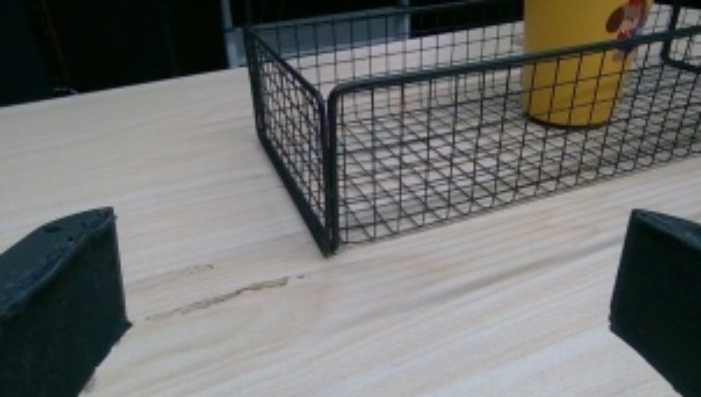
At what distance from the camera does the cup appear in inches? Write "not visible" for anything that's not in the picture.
11.6 inches
